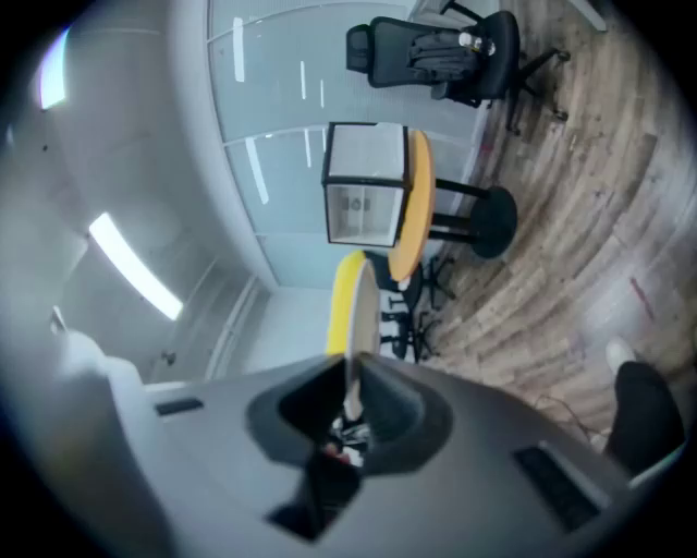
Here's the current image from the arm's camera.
Locate the round orange table and estimate the distance from the camera (feet).
Answer:
(419, 207), 2 ft
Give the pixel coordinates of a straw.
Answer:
I can't answer that: there isn't a straw in the photo.
